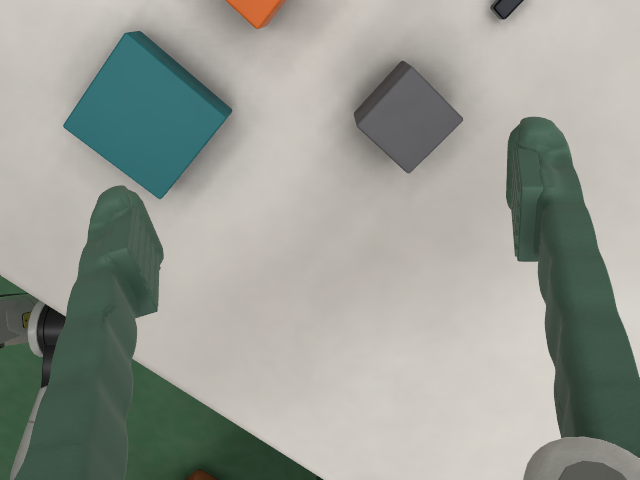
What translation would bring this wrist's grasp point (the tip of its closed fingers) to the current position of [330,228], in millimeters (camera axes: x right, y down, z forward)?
(7, 8, 219)

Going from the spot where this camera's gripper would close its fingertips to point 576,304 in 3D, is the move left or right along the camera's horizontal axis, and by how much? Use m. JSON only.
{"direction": "right", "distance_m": 0.049}

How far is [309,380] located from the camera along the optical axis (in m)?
0.462

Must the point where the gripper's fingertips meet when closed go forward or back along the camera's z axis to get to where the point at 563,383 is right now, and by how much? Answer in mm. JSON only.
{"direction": "back", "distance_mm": 87}

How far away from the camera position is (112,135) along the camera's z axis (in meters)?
0.336

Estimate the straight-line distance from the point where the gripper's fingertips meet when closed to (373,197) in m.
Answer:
0.212

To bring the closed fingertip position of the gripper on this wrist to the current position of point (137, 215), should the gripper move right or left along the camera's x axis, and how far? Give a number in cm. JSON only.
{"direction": "left", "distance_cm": 6.2}

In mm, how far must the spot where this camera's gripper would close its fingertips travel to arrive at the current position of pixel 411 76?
165

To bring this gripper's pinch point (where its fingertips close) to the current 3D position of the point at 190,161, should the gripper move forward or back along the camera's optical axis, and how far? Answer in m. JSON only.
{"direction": "forward", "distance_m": 0.168}

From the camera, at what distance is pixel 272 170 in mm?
375

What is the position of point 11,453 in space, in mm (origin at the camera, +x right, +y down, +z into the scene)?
(-984, 681, 1575)

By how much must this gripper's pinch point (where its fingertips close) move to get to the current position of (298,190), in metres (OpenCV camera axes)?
(-0.018, -0.021, 0.205)

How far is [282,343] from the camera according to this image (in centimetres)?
44.4

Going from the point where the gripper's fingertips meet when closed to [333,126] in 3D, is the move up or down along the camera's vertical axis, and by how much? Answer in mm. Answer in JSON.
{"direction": "up", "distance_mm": 66}

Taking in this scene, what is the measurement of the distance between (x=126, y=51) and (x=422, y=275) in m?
0.275

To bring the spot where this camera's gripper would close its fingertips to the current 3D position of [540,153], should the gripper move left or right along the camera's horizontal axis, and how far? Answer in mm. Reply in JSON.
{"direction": "right", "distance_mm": 64}

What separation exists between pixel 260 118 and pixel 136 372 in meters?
1.268

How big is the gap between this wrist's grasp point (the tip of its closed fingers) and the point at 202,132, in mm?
186

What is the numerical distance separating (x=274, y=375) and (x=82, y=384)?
14.58 inches

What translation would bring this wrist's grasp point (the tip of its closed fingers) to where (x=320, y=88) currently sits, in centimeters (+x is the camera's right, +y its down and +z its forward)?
(-0.1, -9.0, 17.2)
